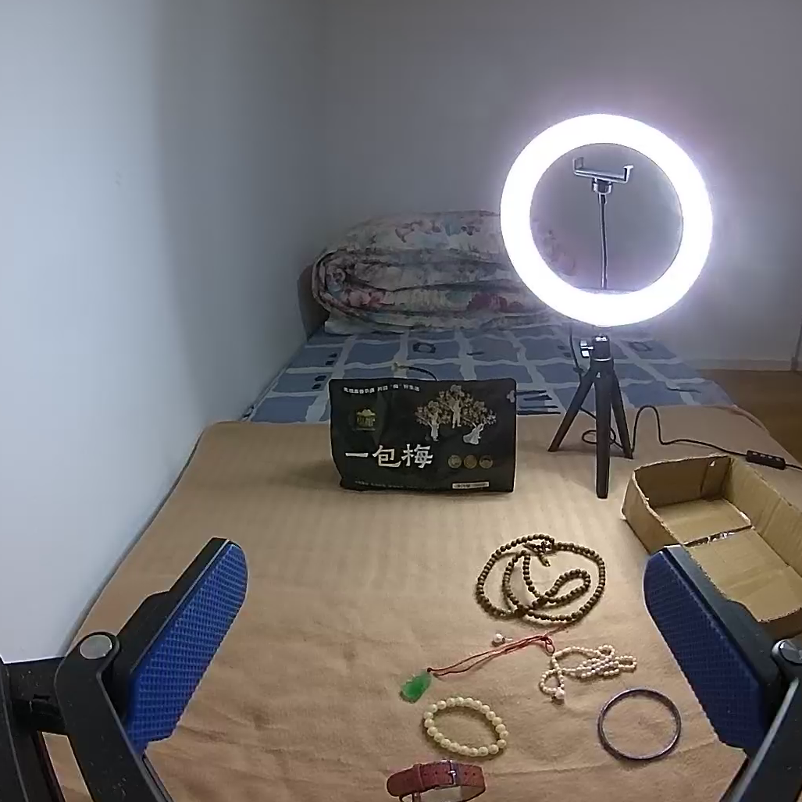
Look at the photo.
Would the part of the cardboard box at 766,556 survive a crop that discards the right half of the image? Answer: no
Where would you grab the cardboard box at 766,556, its left or right side, to pull it out toward the nearest side edge of the image? Answer: right
